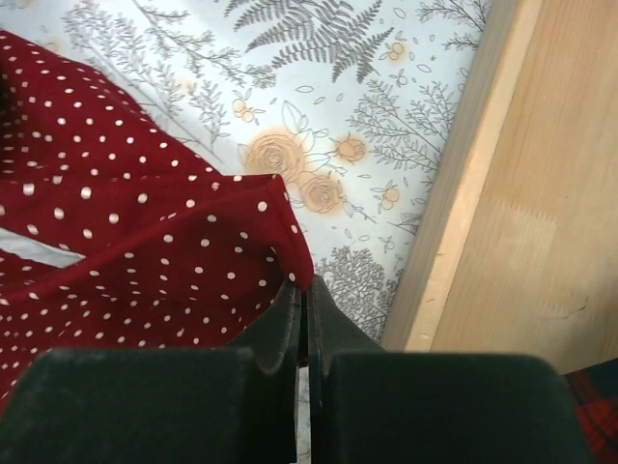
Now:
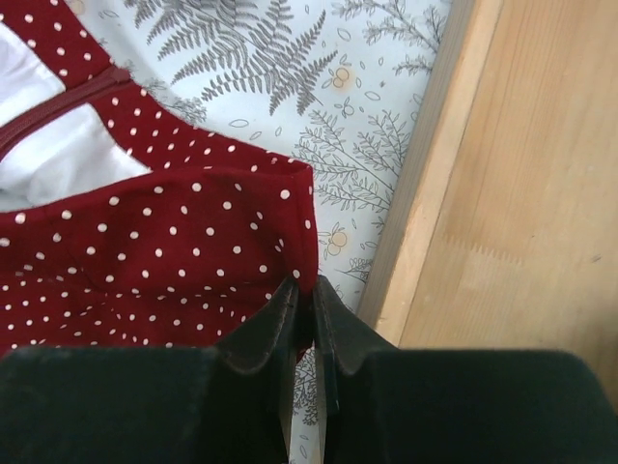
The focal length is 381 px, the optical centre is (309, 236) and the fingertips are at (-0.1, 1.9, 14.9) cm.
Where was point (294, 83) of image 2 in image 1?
[355, 55]
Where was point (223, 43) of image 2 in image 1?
[292, 18]
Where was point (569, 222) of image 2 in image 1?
[599, 185]
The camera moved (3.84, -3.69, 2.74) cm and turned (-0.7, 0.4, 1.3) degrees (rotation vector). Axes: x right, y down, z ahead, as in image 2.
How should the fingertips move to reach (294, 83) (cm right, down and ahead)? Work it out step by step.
Same point in image 1: (355, 55)
Lens distortion: small
Corrected for the turn = (355, 55) rotated by (0.7, -0.4, -1.3) degrees = (348, 48)
Parallax in x = 348 - 294 = 54 px
Pixels from centre = 348 - 309 = 39 px
Depth = (focal length × move right - pixels from centre × move ahead) / parallax = (381 × 3.84 - 39 × 2.74) / 54 = (1463.04 - 106.86) / 54 = 1356.18 / 54 = 25.1 cm
Right of the camera = (x - centre x) × depth / focal length = (294 - 309) × 25.1 / 381 = -1.0 cm
Down from the camera = (y - centre y) × depth / focal length = (83 - 236) × 25.1 / 381 = -10.1 cm
From the fingertips = (right, down, depth) - fingertips = (-1.0, -10.1, 25.1) - (-0.1, 1.9, 14.9) = (-0.9, -12.0, 10.2) cm
Between the fingers? no
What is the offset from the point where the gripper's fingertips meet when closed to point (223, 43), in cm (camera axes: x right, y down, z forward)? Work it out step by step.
Same point in image 1: (292, 18)
Lens distortion: small
Corrected for the turn = (292, 18) rotated by (0.7, -0.4, -1.3) degrees = (284, 12)
Parallax in x = 284 - 223 = 61 px
Pixels from centre = 284 - 309 = -25 px
Depth = (focal length × move right - pixels from centre × move ahead) / parallax = (381 × 3.84 - (-25) × 2.74) / 61 = (1463.04 - (-68.5)) / 61 = 1531.54 / 61 = 25.1 cm
Right of the camera = (x - centre x) × depth / focal length = (223 - 309) × 25.1 / 381 = -5.7 cm
Down from the camera = (y - centre y) × depth / focal length = (43 - 236) × 25.1 / 381 = -12.7 cm
From the fingertips = (right, down, depth) - fingertips = (-5.7, -12.7, 25.1) - (-0.1, 1.9, 14.9) = (-5.6, -14.6, 10.2) cm
Between the fingers? no
